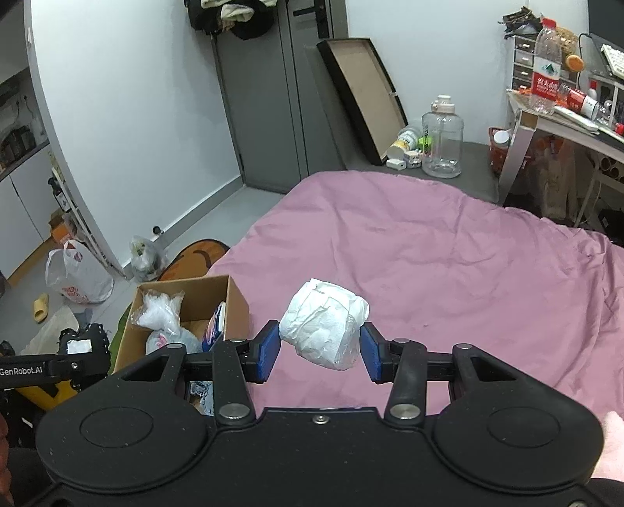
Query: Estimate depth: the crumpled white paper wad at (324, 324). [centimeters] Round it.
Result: 13
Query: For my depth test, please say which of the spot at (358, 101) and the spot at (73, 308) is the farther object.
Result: spot at (73, 308)
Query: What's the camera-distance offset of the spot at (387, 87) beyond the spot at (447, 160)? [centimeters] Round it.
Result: 22
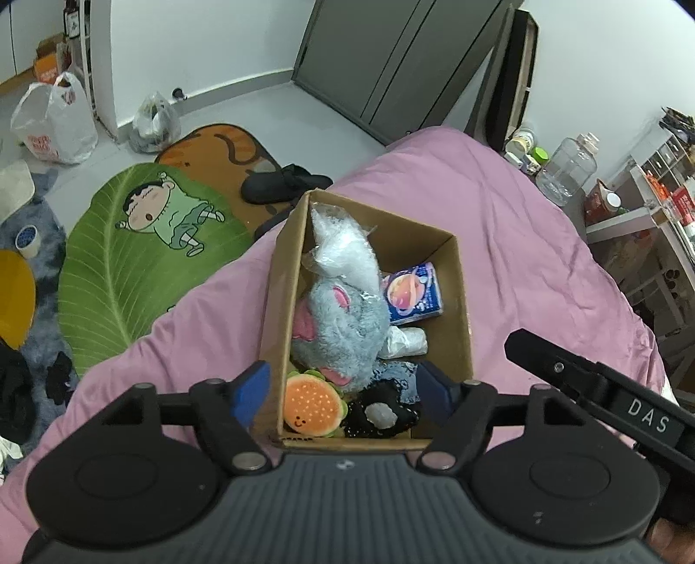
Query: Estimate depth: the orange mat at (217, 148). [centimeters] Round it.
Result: 99
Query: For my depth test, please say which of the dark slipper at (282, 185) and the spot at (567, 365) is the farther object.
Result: dark slipper at (282, 185)
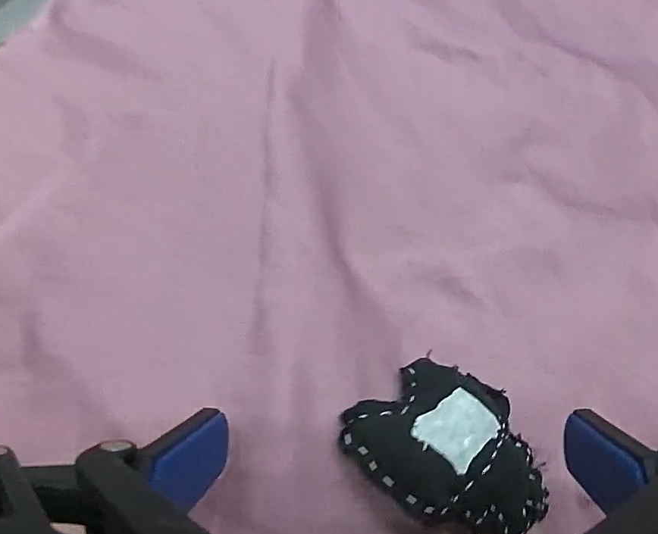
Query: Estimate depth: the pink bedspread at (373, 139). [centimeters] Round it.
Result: 24
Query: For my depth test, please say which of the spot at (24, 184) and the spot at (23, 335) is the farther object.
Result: spot at (24, 184)
